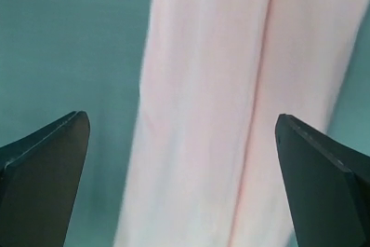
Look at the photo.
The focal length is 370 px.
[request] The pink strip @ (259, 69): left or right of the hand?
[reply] Right.
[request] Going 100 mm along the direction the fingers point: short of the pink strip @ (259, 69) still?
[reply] Yes.
